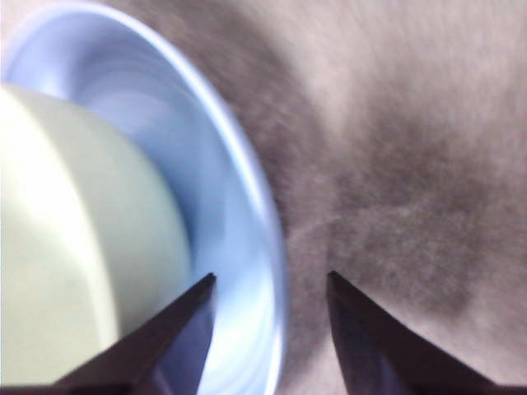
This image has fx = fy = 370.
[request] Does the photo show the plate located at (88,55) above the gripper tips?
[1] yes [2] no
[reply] 1
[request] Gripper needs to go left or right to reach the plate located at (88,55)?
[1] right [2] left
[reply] 2
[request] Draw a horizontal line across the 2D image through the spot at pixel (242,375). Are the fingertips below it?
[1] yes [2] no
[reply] 2
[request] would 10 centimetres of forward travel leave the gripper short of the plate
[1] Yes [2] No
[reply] 2
